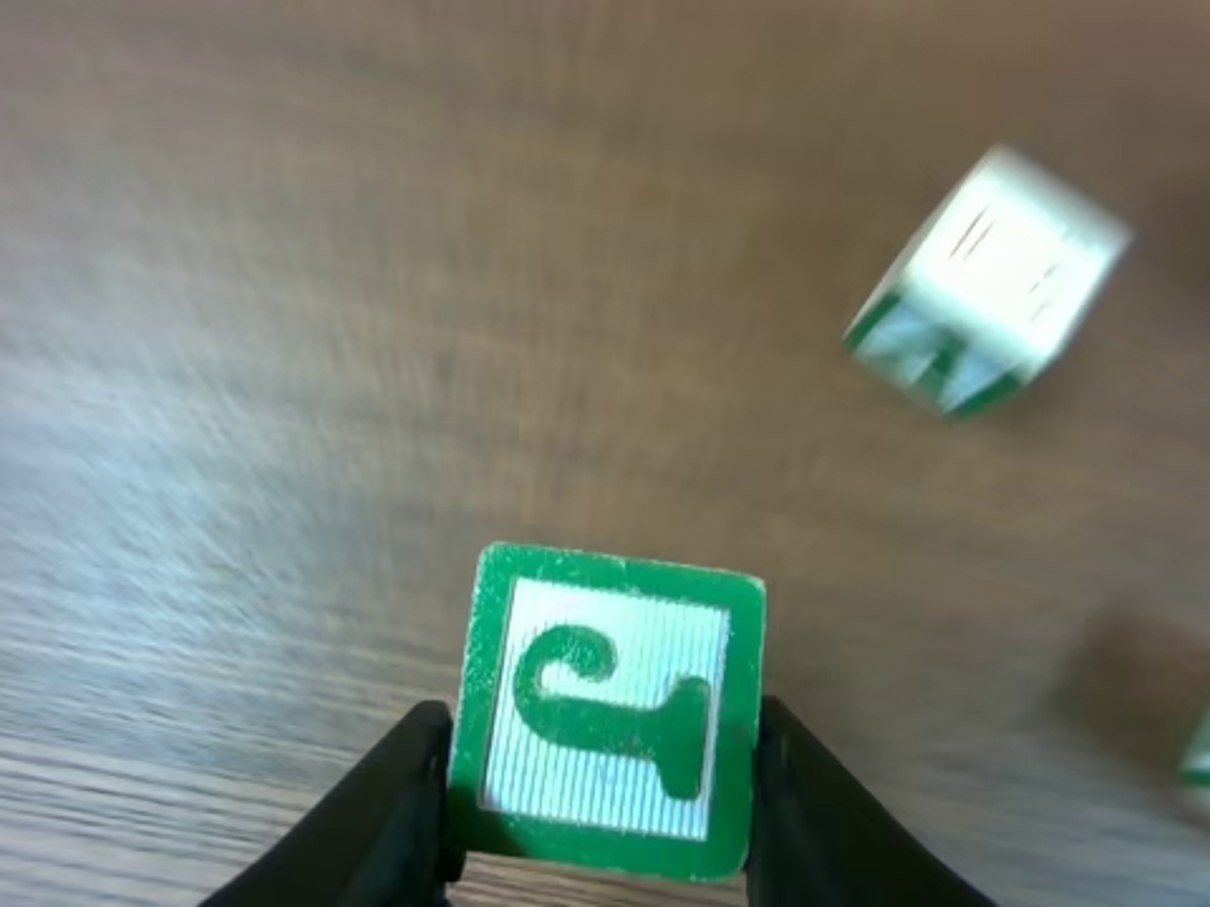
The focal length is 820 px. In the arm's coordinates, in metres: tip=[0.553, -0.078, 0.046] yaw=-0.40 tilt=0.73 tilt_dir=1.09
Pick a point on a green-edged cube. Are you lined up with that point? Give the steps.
Green-edged cube: at (613, 641)
Where the gripper would land if lowered straight down: (593, 745)
Offset right in the picture ≈ 0.002 m
Offset up in the picture ≈ 0.012 m
Picture right, in the arm's axes = (cos(yaw), sin(yaw)) = (cos(-0.40), sin(-0.40)) = (0.921, -0.389)
Picture up, in the arm's axes = (-sin(yaw), cos(yaw)) = (0.389, 0.921)
Move = offset right * picture right + offset up * picture up = 0.002 * (0.921, -0.389) + 0.012 * (0.389, 0.921) = (0.007, 0.010) m
Goal = tip + move = (0.553, -0.078) + (0.007, 0.010) = (0.560, -0.068) m
Length of the move = sqrt(0.007^2 + 0.010^2) = 0.012 m
Lined up (within 0.02 m)? 0.012 < 0.02, so yes
